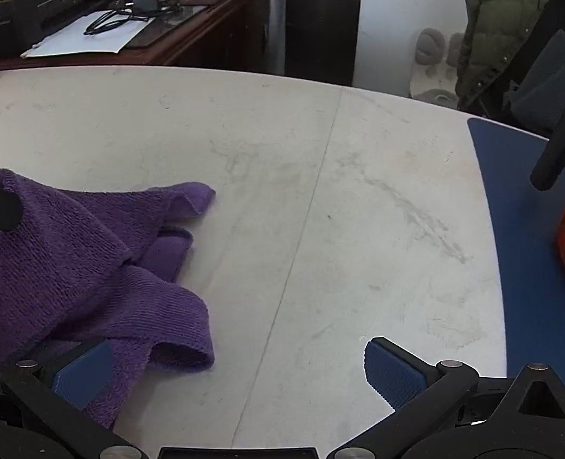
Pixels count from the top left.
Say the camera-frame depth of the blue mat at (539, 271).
0.272 m

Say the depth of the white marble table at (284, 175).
0.335 m

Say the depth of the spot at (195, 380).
0.207 m

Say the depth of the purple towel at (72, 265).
0.183 m

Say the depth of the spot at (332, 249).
0.279 m

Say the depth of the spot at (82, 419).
0.060 m

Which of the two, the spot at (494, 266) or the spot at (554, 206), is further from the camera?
the spot at (554, 206)

